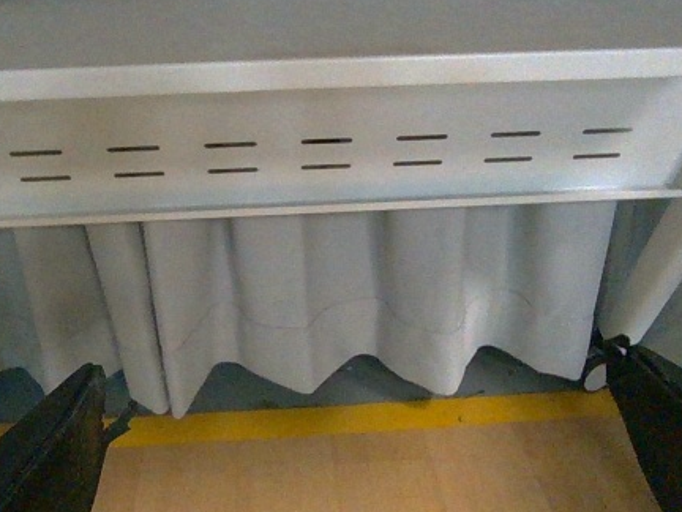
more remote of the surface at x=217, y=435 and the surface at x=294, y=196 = the surface at x=217, y=435
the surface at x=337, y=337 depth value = 77.5 centimetres
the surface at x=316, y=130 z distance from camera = 53.6 centimetres
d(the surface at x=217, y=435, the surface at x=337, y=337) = 18.8 centimetres
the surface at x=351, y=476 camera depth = 73.6 centimetres
